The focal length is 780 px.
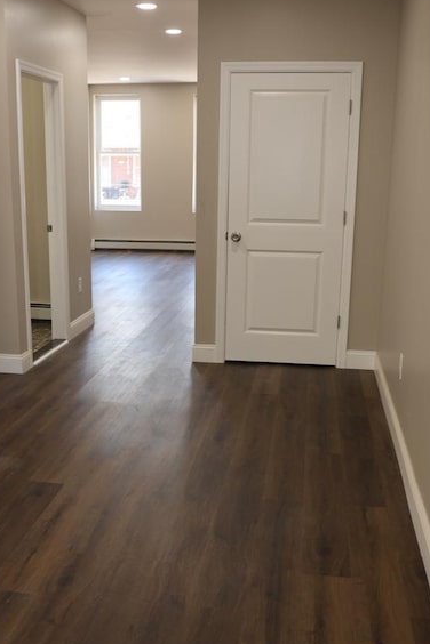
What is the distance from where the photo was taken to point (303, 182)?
5.40 metres

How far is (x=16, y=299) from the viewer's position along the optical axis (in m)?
5.23

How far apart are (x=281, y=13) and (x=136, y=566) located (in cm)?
382

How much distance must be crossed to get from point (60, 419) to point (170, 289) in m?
4.56

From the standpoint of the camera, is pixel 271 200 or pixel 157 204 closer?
pixel 271 200

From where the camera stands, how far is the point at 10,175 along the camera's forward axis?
16.6 feet

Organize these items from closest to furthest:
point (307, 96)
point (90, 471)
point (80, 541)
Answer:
point (80, 541)
point (90, 471)
point (307, 96)

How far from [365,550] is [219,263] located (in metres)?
2.92

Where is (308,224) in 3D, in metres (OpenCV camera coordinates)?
(0.64, -0.67, 5.46)

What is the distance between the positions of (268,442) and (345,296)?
5.66 feet

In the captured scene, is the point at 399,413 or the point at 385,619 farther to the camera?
the point at 399,413

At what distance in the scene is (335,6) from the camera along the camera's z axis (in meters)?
5.16

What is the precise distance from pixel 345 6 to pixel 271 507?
134 inches

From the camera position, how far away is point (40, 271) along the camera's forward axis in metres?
7.15

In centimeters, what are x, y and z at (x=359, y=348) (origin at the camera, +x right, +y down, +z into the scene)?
(103, 19, 558)

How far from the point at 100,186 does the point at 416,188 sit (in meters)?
9.23

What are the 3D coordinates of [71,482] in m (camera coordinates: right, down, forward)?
(-0.67, 0.75, 3.57)

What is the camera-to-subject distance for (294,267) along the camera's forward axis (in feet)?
18.1

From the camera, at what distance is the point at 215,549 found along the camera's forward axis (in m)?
2.96

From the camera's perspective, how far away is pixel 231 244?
5.52 meters

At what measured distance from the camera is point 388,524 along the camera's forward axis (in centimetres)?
320

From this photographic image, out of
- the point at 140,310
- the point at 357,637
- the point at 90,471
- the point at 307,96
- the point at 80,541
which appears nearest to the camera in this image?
the point at 357,637
